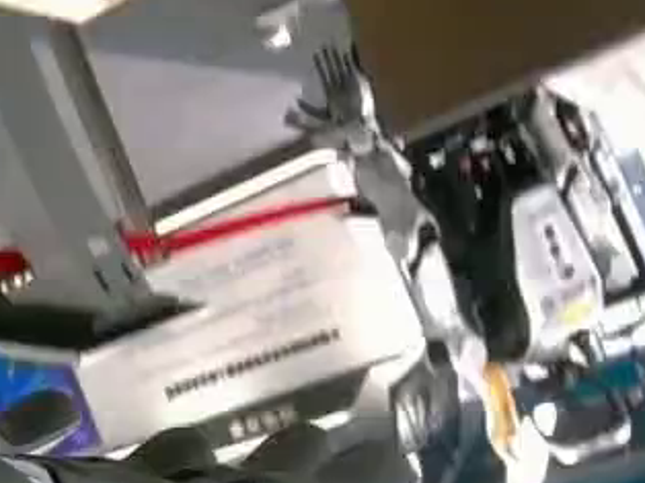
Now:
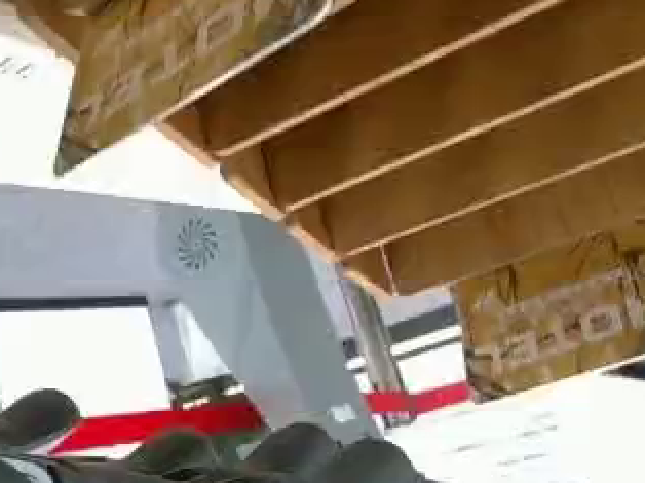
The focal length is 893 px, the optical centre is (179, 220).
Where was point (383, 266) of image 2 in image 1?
out of view
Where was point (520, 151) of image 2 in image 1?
out of view
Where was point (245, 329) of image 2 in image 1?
[1, 179]
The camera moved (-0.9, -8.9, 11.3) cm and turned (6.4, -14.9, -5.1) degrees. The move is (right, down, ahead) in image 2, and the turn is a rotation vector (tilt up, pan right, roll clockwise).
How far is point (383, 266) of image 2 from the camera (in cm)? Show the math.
Match in image 1: out of view, so can't triangulate
Estimated depth ≈ 25.2 cm
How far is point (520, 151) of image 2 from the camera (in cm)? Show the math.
Match in image 1: out of view, so can't triangulate
Estimated depth ≈ 20.9 cm
